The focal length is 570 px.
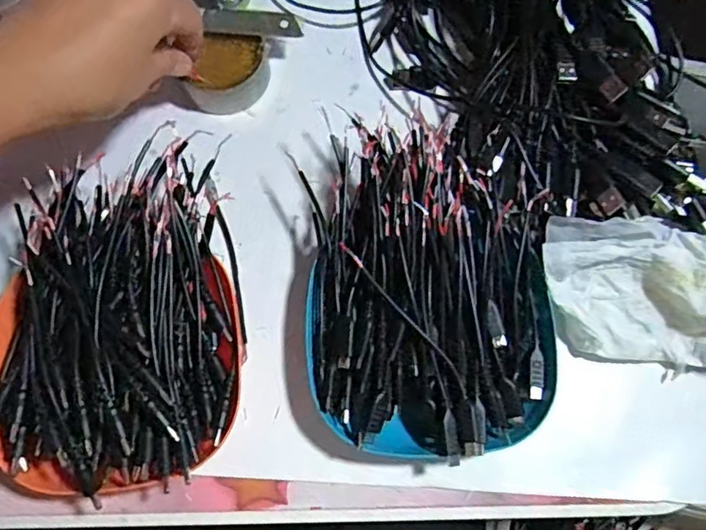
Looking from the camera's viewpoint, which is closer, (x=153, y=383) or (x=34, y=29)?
(x=34, y=29)

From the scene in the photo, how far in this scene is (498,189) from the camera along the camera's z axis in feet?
1.09

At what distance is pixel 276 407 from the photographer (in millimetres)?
341

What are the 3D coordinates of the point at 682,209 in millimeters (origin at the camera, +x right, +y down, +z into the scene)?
(213, -36, 368)

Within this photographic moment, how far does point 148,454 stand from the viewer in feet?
0.96

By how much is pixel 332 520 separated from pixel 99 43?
281 millimetres

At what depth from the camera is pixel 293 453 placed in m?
0.33

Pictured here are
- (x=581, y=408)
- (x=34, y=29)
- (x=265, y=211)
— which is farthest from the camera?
(x=581, y=408)

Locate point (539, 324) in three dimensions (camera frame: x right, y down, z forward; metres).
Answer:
(0.108, 0.035, 0.332)

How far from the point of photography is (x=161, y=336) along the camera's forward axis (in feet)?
1.01

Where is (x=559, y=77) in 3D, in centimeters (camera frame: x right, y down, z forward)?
(12.9, -11.7, 35.8)

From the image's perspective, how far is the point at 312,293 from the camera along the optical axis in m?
0.33

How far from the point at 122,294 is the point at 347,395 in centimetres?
13.4

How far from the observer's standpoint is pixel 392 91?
40.0cm

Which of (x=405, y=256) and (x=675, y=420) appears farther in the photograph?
(x=675, y=420)

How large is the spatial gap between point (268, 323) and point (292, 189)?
91 millimetres

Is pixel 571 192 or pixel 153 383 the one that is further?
pixel 571 192

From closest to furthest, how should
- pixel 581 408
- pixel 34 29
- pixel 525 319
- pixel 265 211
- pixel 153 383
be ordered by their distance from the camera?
pixel 34 29 → pixel 153 383 → pixel 525 319 → pixel 265 211 → pixel 581 408

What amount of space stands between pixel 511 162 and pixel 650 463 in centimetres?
22.5

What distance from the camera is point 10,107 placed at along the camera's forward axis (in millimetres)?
246

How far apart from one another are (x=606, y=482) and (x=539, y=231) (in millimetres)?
201

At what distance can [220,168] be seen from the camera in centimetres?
38.5

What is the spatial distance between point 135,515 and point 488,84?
1.084 feet
